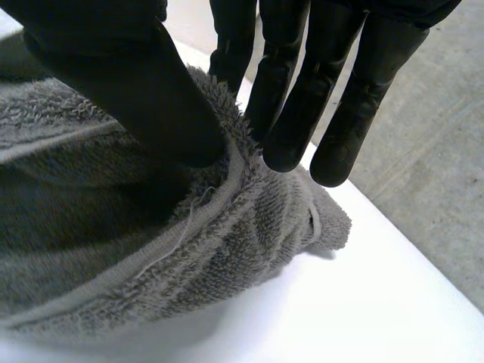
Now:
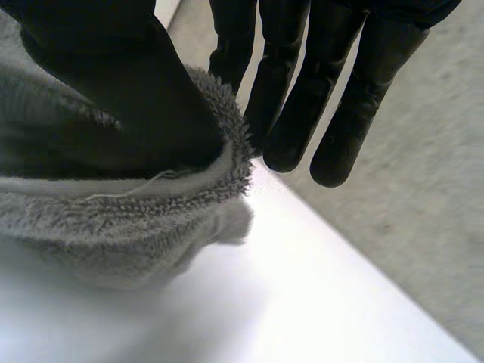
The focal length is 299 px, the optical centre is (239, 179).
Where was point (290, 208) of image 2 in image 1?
[376, 225]
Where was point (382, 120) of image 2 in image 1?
out of view
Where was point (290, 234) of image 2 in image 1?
[378, 254]
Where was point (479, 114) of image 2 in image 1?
out of view
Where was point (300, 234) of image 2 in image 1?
[389, 256]
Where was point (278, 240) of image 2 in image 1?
[368, 261]
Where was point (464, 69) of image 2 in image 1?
out of view
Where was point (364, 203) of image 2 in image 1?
[469, 231]
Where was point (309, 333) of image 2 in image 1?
out of view
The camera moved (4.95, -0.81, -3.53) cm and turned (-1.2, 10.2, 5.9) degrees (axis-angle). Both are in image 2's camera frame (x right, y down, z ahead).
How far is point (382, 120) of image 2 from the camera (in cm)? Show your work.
Same point in image 1: out of view, so can't triangulate
Depth by eye ≈ 57.9 cm
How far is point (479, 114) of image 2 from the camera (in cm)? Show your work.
Same point in image 1: out of view, so can't triangulate
Depth by eye ≈ 49.9 cm
